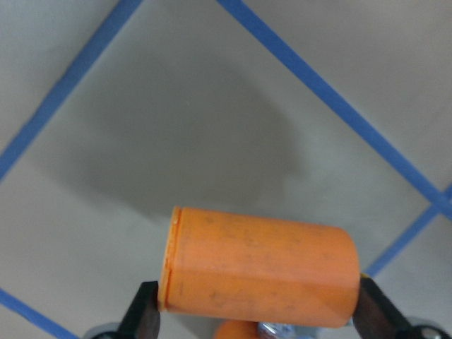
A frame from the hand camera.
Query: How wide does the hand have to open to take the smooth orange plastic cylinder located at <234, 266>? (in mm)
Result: 44mm
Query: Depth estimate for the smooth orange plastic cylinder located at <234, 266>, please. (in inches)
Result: 5.2in
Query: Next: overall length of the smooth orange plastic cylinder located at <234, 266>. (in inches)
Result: 3.2in
